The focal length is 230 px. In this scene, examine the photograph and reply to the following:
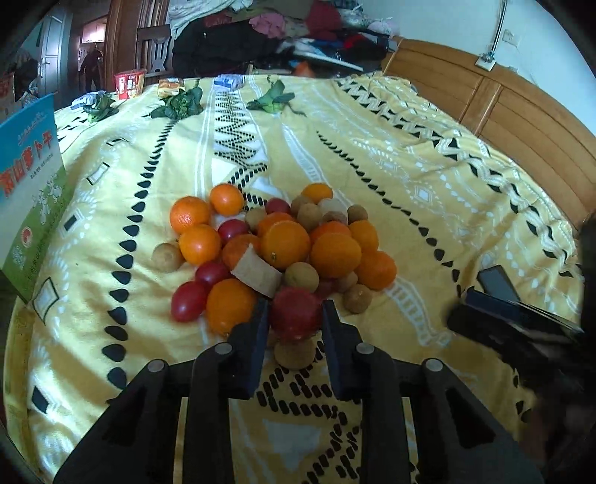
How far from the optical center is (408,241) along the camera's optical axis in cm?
23.9

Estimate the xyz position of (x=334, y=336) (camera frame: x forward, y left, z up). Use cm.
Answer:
(8.5, -1.5, -3.5)

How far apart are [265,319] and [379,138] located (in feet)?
1.748

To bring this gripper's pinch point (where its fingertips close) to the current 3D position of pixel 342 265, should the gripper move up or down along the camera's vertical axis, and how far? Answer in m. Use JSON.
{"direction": "up", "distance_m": 0.022}

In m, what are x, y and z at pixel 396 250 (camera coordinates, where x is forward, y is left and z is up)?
(0.230, -0.106, -0.003)

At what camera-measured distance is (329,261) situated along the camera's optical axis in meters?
0.164

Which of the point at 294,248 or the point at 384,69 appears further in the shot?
the point at 384,69

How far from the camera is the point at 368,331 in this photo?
16.5 cm

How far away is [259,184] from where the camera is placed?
25.2 cm

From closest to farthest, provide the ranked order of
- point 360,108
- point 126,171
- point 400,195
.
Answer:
point 126,171, point 400,195, point 360,108

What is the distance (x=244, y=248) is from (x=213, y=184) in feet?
0.395

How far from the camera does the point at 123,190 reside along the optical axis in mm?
204

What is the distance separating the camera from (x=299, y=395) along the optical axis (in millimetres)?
122

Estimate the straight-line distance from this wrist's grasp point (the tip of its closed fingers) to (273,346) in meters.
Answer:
0.036

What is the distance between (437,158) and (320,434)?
1.848 feet

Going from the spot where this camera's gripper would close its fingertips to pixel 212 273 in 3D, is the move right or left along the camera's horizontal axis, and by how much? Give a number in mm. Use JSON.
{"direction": "left", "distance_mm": 64}

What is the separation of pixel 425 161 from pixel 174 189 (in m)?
0.487

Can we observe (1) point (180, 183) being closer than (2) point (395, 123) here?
Yes

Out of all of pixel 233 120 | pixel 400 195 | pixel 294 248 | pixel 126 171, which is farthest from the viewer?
pixel 233 120

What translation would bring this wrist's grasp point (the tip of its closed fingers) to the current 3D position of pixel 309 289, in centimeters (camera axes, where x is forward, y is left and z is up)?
(1.8, -0.8, 0.8)

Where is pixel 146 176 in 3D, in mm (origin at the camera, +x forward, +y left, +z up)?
(226, 184, 87)

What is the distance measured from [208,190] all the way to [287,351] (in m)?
0.194

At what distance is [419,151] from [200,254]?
0.517m

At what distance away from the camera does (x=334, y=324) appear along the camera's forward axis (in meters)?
0.093

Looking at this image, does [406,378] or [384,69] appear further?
[384,69]

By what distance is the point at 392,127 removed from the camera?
0.564 meters

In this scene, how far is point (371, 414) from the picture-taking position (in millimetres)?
47
